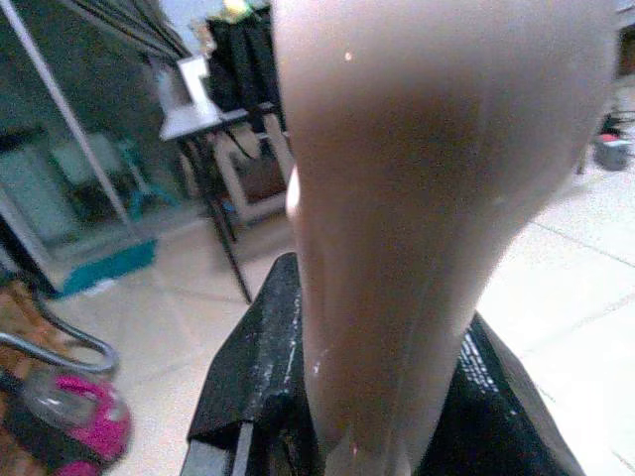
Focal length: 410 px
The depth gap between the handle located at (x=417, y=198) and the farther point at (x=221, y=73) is 110.1 cm.
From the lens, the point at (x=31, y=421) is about 92.3 cm away.
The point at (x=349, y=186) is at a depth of 5.7 cm.
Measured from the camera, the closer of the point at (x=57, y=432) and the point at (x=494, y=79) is the point at (x=494, y=79).
